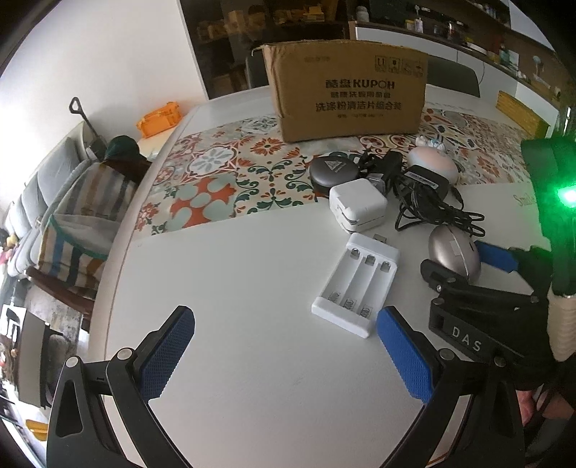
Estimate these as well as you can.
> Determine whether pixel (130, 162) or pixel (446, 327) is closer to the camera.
pixel (446, 327)
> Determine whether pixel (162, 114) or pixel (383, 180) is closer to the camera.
pixel (383, 180)
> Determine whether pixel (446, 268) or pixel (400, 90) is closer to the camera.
pixel (446, 268)
